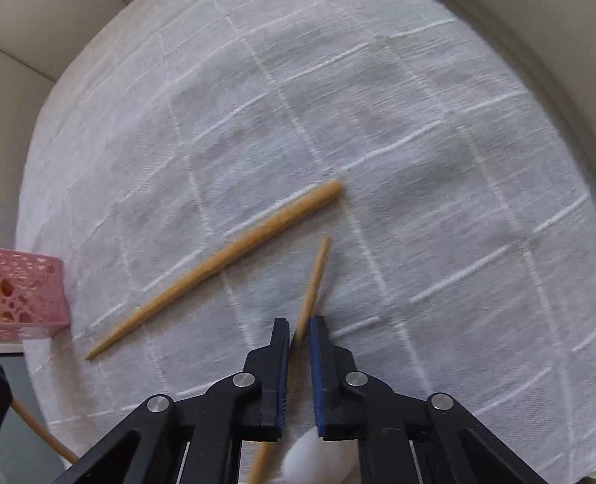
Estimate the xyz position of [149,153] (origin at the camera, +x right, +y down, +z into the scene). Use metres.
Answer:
(-0.106, -0.069, 0.168)

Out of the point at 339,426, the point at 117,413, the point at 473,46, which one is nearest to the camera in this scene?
the point at 339,426

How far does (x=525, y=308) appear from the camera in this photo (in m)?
0.095

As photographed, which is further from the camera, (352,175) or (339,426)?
(352,175)

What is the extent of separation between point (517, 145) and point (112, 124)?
306 millimetres

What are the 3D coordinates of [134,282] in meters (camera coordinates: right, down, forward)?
(-0.108, 0.020, 0.158)

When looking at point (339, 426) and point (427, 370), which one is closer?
point (339, 426)

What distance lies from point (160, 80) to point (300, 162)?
16.4 centimetres

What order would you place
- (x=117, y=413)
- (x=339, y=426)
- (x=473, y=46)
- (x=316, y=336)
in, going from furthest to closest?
1. (x=117, y=413)
2. (x=473, y=46)
3. (x=316, y=336)
4. (x=339, y=426)

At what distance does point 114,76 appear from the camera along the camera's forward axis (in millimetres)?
220

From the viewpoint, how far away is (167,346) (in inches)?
5.72

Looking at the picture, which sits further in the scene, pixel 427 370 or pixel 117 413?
pixel 117 413

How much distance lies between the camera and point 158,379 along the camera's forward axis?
0.145 meters

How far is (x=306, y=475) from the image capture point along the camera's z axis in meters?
0.081

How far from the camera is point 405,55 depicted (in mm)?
123

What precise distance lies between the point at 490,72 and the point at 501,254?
107 millimetres

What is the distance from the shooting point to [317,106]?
0.444 ft

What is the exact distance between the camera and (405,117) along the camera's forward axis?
0.120 meters

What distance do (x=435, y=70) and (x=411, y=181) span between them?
74mm

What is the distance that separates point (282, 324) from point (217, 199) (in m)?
0.083

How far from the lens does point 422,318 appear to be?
0.363ft

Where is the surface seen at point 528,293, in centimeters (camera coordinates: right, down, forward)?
(10.6, 2.0, 9.6)

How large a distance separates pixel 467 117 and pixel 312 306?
123 mm
